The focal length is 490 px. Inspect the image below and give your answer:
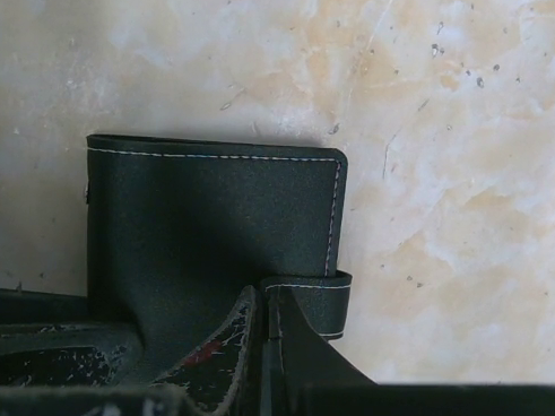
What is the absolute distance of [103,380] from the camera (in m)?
0.143

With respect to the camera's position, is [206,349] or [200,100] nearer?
[206,349]

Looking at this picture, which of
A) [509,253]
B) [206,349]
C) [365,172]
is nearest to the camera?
[206,349]

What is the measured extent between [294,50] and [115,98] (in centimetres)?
5.6

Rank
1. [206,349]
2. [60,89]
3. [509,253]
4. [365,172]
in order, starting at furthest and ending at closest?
[509,253] > [365,172] > [60,89] > [206,349]

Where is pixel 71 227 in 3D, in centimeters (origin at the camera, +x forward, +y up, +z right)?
(15.1, -0.6, -6.4)

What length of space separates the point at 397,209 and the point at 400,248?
0.015 m

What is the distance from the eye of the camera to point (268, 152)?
14.8cm

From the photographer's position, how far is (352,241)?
17.4 cm

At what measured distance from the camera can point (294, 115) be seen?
159 mm

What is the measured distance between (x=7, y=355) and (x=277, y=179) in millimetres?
84

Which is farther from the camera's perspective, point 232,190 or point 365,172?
point 365,172

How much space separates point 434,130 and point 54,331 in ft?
0.441

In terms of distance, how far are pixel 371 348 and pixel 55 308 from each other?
0.374 feet

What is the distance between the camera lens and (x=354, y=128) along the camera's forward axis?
164mm

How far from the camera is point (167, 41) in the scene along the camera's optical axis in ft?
0.475

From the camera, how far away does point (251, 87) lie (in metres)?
0.153

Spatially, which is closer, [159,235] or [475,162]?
[159,235]

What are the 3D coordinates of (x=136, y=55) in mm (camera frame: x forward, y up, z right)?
(144, 44, -41)

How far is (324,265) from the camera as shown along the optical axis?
0.159m

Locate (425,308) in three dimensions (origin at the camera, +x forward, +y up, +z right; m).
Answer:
(0.189, -0.039, 0.058)

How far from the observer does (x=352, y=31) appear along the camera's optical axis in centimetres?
15.6
